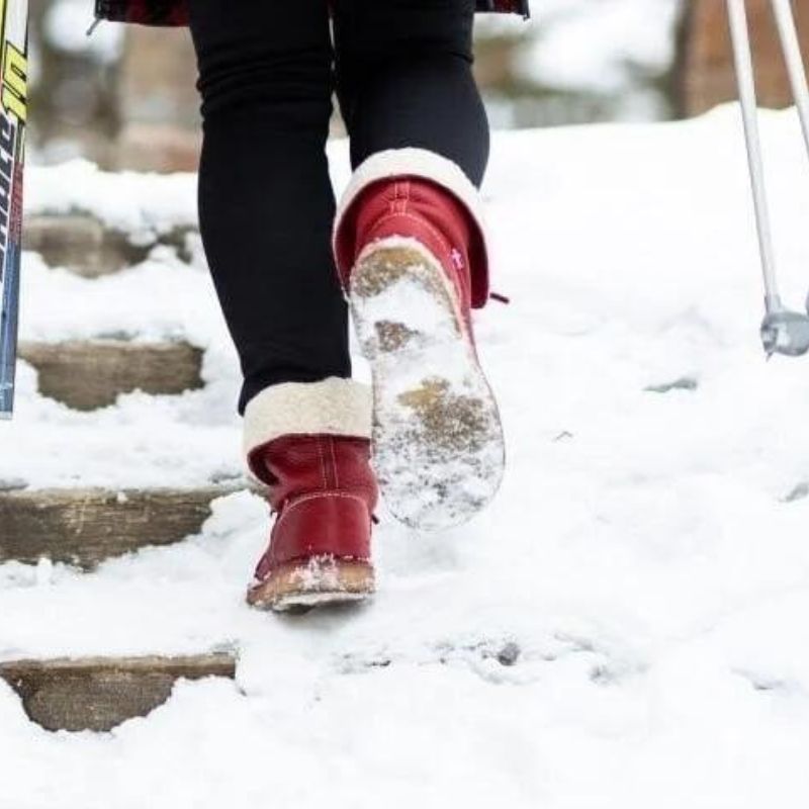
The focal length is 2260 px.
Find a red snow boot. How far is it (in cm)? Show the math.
Position in the image: (423, 334)
Endpoints: (398, 152), (447, 525)
Span in the image = √((447 - 398)² + (525 - 152)²) = 376 px
Actual span ≈ 32.9 cm
Depth = focal length · actual span / span in the image = 2260 · 32.9 / 376 = 197.8 cm
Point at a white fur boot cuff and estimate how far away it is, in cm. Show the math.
Position in the image: (307, 411)
Endpoints: (244, 421), (371, 402)
Span in the image = √((371 - 244)² + (421 - 402)²) = 128 px
Actual span ≈ 12.5 cm
Depth = focal length · actual span / span in the image = 2260 · 12.5 / 128 = 220.7 cm
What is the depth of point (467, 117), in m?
2.184
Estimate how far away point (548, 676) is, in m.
2.086
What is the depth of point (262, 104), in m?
2.184
